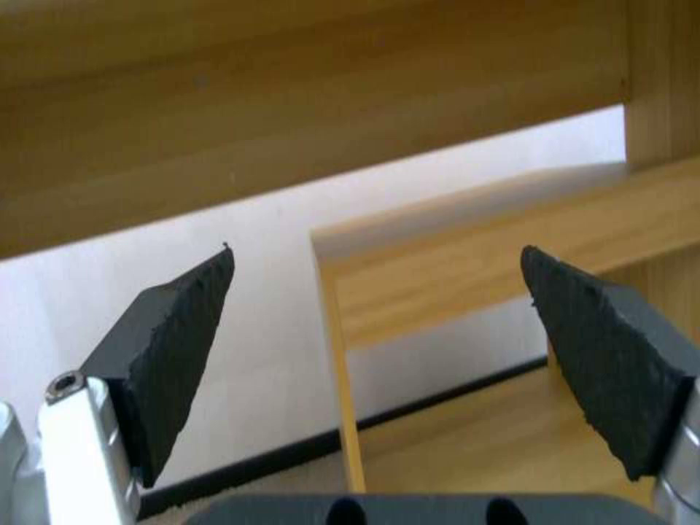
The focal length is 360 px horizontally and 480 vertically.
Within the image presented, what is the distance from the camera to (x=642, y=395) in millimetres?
77

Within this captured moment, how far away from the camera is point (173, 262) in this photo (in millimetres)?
819

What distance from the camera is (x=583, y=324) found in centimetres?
9.4

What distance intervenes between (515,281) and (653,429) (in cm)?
38.3

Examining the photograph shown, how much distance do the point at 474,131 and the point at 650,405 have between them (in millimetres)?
591

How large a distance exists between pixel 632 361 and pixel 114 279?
944 millimetres

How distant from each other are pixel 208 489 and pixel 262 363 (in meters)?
0.282

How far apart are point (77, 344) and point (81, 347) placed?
1.0 centimetres

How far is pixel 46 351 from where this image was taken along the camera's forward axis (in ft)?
2.626

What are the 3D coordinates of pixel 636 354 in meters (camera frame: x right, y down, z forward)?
(0.065, 0.016, 0.079)

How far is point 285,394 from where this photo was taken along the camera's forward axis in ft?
2.923

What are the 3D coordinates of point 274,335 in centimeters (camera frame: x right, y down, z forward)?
(-18.4, 13.5, 86.8)

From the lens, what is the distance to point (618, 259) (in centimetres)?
44.5

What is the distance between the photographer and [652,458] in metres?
0.076

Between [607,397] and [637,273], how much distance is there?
643 mm

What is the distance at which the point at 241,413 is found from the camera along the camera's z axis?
881 millimetres

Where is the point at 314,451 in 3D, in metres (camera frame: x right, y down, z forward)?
(-0.090, 0.370, 0.913)

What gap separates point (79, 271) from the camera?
31.19 inches
